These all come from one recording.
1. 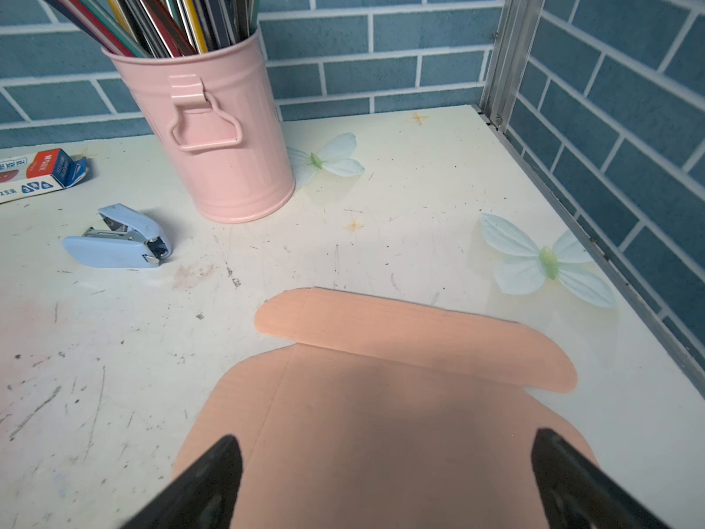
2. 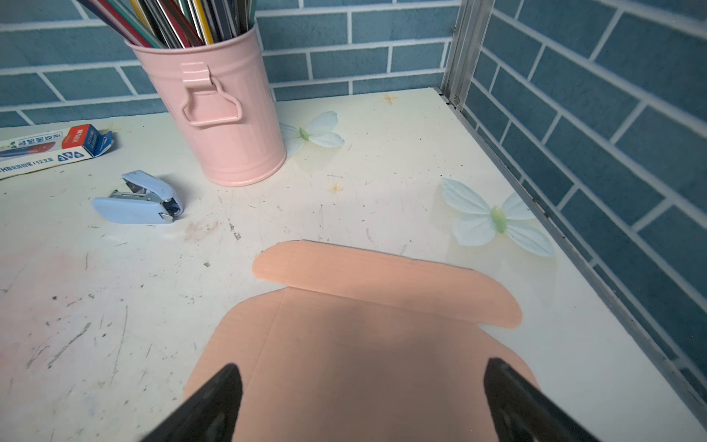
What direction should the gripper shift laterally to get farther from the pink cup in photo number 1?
right
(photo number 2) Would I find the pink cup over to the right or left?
left
